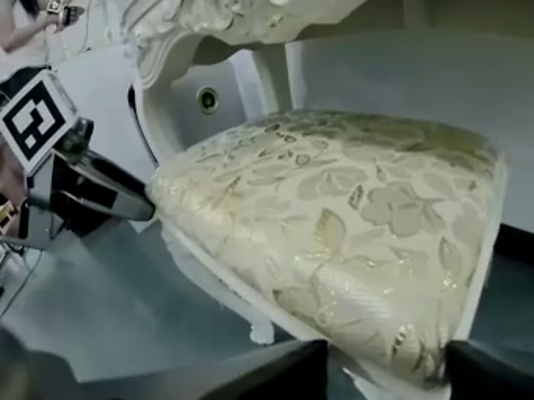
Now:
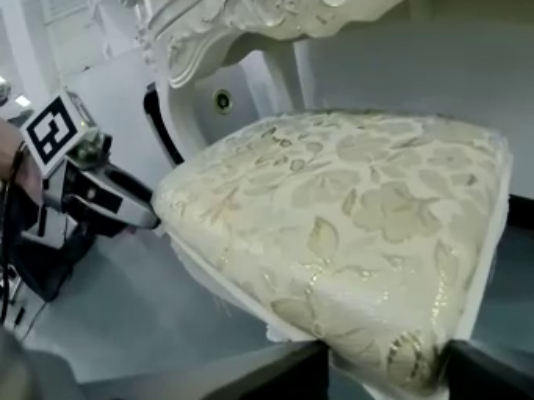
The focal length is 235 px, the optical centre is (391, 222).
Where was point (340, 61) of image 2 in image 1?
[332, 68]
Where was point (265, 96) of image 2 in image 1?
[256, 97]
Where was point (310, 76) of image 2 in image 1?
[301, 80]
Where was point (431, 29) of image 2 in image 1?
[430, 39]
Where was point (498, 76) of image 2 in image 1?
[499, 96]
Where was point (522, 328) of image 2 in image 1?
hidden
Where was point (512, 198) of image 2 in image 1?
[504, 227]
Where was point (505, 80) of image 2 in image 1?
[506, 102]
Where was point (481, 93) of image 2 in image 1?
[479, 113]
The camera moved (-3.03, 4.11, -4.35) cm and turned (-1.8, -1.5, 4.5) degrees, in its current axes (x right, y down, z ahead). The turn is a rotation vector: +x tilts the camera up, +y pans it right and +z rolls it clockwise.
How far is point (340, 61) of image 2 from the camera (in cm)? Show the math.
Same point in image 1: (332, 68)
Lens distortion: too large to triangulate
Estimated depth: about 59.7 cm
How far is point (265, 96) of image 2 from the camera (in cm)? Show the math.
Same point in image 1: (256, 97)
Lens distortion: too large to triangulate
Estimated depth: about 71.8 cm
